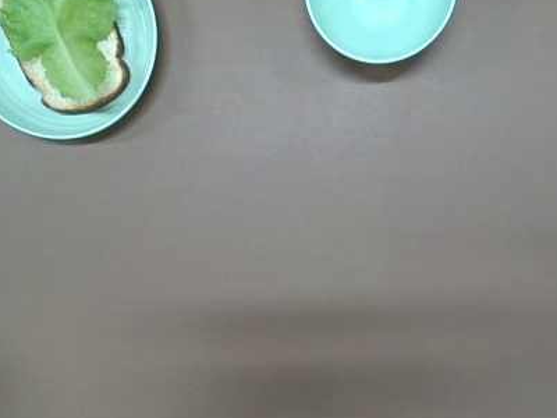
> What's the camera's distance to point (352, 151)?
21.6 inches
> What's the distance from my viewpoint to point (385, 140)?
21.5 inches
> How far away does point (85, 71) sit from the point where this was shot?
21.4 inches
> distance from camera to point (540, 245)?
21.0 inches
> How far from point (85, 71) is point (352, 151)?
10.6 inches
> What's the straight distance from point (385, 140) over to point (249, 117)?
5.4 inches
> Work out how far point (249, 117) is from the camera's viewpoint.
22.0 inches
